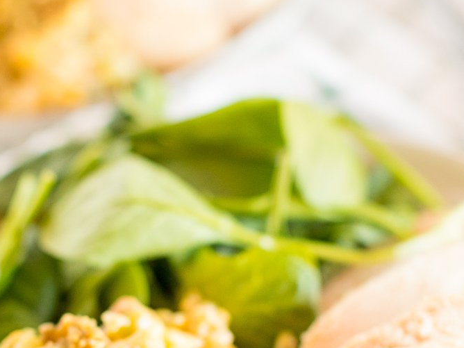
The length of the spinach stem at (x=394, y=164) is what in millimeters? Just the number. 38
